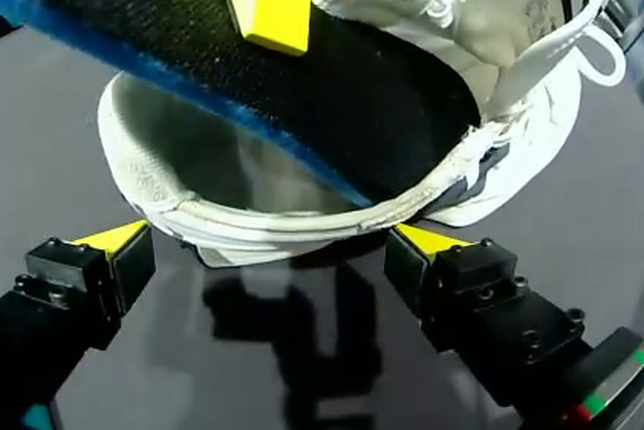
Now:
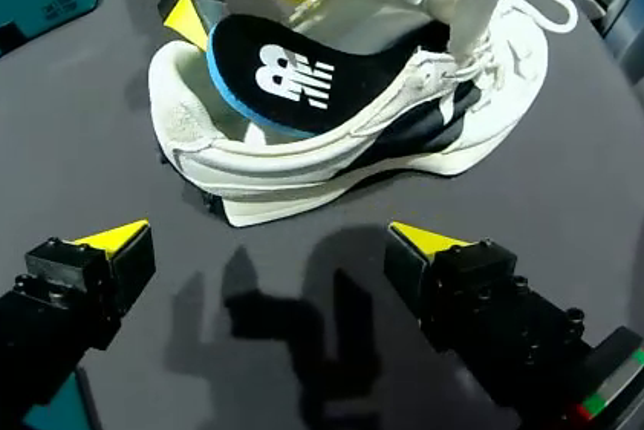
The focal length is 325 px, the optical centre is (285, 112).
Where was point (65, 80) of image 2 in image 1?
[52, 74]
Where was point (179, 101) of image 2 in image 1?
[134, 156]
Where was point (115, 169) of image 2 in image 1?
[94, 181]
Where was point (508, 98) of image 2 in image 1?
[536, 145]
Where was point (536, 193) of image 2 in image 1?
[548, 247]
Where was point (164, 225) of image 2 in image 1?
hidden
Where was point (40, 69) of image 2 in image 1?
[29, 59]
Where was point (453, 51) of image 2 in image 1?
[493, 104]
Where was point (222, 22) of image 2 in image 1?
moved
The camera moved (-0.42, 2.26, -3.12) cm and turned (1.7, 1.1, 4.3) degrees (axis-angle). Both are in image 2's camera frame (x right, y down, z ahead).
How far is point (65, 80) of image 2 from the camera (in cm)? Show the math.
Same point in image 1: (52, 74)
Lens distortion: too large to triangulate
Depth by eye ≈ 29.5 cm
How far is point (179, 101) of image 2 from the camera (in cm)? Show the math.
Same point in image 1: (134, 156)
Lens distortion: too large to triangulate
Depth by eye ≈ 12.2 cm
